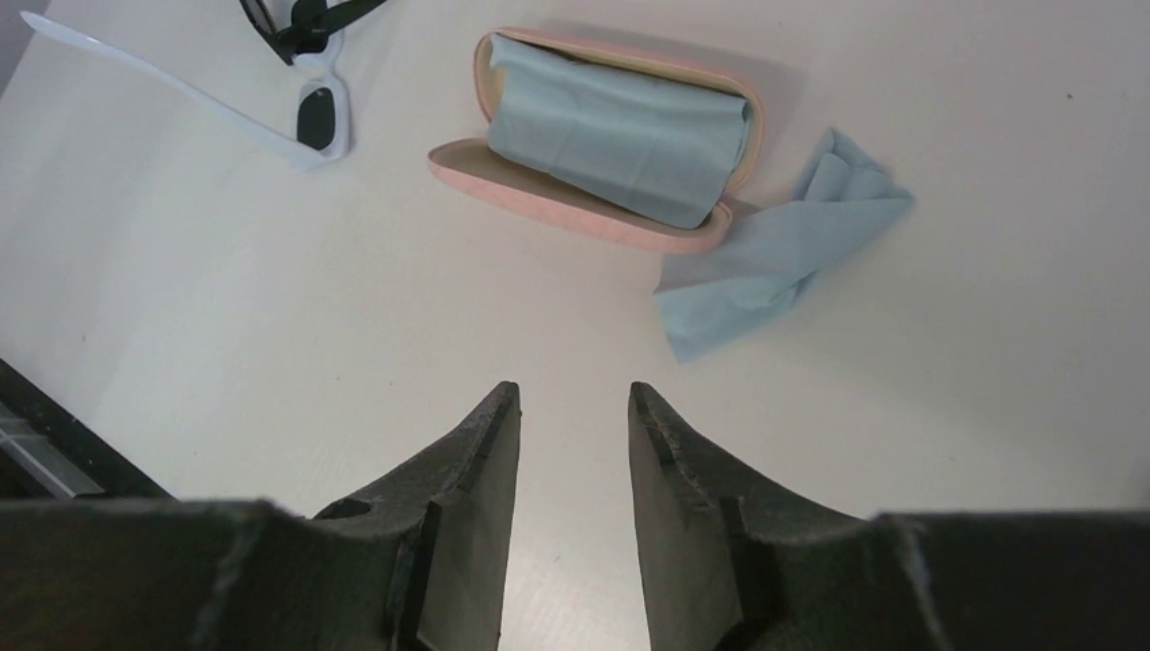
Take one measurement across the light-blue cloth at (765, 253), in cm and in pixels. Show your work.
True size ≈ 12.7 cm
Opposite edges: (664, 330), (879, 167)
Apparent size = √((879 - 664)² + (330 - 167)²) = 270 px
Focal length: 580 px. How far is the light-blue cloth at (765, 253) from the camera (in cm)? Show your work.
Depth = focal length · true size / apparent size = 580 · 12.7 / 270 = 27.3 cm
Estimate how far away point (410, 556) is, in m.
0.048
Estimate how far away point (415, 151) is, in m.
0.362
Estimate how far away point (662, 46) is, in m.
0.325
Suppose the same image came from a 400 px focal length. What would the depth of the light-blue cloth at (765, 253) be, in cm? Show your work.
Depth = focal length · true size / apparent size = 400 · 12.7 / 270 = 18.8 cm
